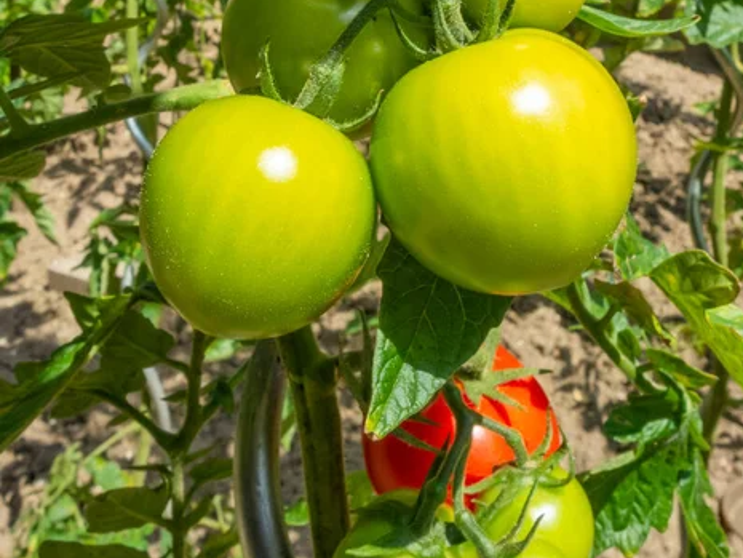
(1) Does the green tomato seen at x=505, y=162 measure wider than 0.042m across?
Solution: Yes
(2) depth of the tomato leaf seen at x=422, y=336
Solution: 0.368m
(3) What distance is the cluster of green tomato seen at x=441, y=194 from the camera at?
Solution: 0.364m
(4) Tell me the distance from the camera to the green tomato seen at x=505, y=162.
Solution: 0.363m
